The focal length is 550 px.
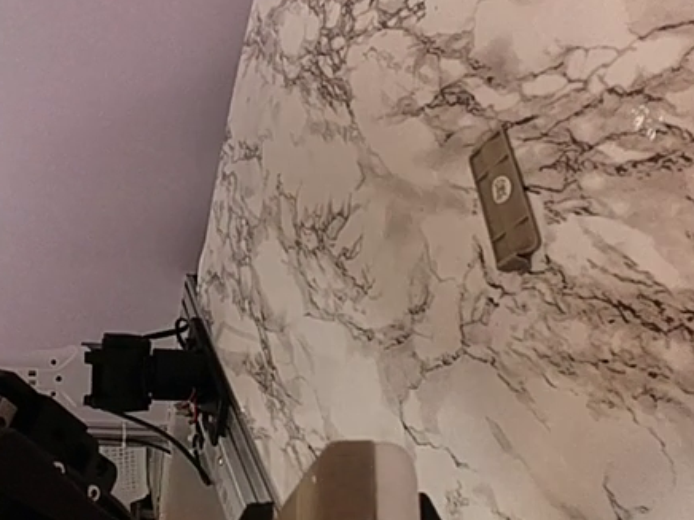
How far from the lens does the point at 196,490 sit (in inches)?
25.82

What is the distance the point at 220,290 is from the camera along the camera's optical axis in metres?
0.613

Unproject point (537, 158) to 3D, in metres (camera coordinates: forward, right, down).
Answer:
(0.202, 0.074, -0.039)

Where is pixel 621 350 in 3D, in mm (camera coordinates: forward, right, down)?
(161, 89, 29)

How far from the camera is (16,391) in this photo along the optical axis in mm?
176

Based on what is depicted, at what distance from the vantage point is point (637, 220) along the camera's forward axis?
15.9 centimetres

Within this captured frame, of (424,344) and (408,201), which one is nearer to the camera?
(424,344)

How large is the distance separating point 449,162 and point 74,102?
59.8cm

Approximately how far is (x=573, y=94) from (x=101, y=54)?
25.75 inches

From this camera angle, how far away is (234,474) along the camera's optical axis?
20.06 inches

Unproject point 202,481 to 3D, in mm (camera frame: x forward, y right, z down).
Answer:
(596, -167, 262)

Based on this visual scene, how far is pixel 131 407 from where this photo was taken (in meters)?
0.562

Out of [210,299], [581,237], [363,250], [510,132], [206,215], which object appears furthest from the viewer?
[206,215]

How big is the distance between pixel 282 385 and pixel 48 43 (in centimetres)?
55.0

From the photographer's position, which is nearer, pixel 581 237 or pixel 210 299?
pixel 581 237

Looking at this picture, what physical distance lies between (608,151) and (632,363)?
7.1 cm

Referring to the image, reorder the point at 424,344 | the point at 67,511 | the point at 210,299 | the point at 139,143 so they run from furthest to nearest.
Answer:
the point at 139,143
the point at 210,299
the point at 424,344
the point at 67,511

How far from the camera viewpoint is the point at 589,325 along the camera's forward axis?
0.570 feet

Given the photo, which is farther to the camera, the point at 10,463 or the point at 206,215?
the point at 206,215

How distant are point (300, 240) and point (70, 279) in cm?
48.9

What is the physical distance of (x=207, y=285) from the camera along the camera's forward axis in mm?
677

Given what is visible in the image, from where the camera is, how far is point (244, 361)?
1.673 ft

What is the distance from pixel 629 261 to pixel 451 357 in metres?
0.100
